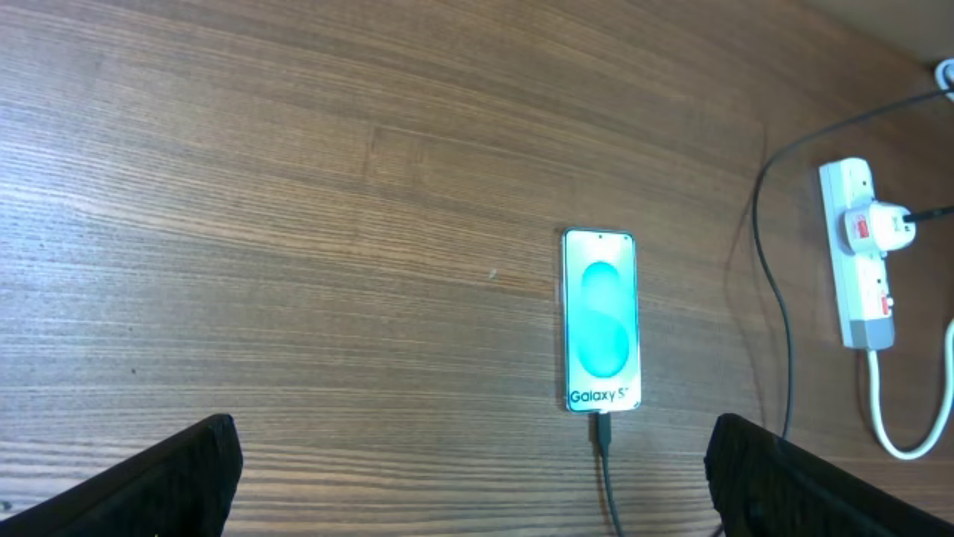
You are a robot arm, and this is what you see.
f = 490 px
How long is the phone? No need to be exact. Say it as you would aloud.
One hundred forty-five millimetres

